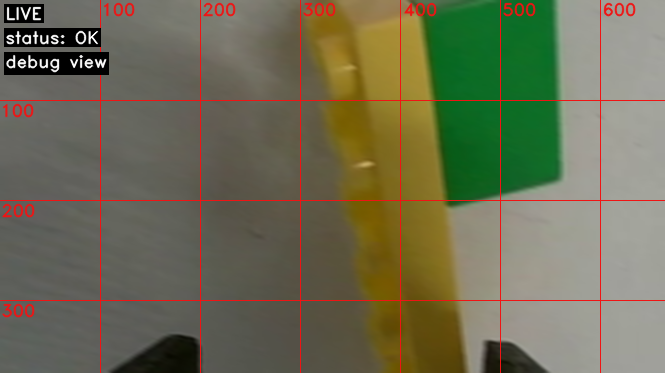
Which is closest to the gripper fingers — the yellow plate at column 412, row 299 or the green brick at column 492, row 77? yellow plate
